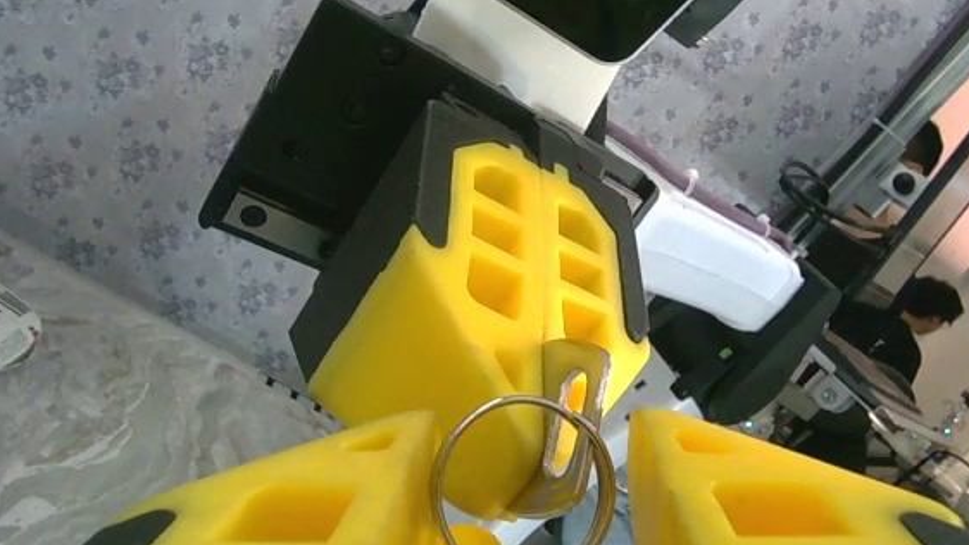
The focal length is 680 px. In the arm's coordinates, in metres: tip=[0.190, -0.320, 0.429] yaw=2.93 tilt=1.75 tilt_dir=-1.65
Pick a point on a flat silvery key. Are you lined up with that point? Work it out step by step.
Flat silvery key: pixel (573, 416)
Going straight down, the gripper lands at: (535, 445)
Gap right in the image ≈ 0.001 m
Gap up in the image ≈ -0.001 m
Image right, in the arm's axes = (cos(yaw), sin(yaw)) = (cos(2.93), sin(2.93)) = (-0.978, 0.210)
Image up, in the arm's axes = (-sin(yaw), cos(yaw)) = (-0.210, -0.978)
Move = gap right · image right + gap up · image up = 0.001 · (-0.978, 0.210) + (-0.001) · (-0.210, -0.978) = (-0.001, 0.001) m
New position = tip + move = (0.190, -0.320) + (-0.001, 0.001) = (0.189, -0.319) m
Distance to move = √((-0.001)² + 0.001²) = 0.001 m
Lined up (within 0.02 m)? 0.001 < 0.02, so yes
